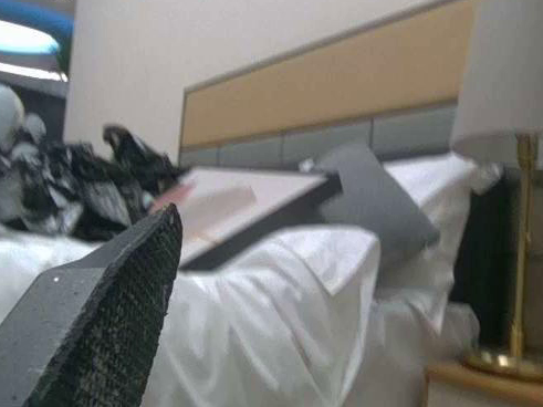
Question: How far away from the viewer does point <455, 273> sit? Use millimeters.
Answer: 1172

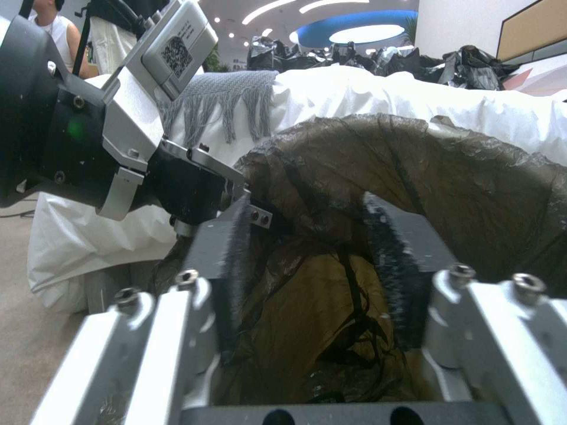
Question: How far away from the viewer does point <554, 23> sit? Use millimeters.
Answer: 1570

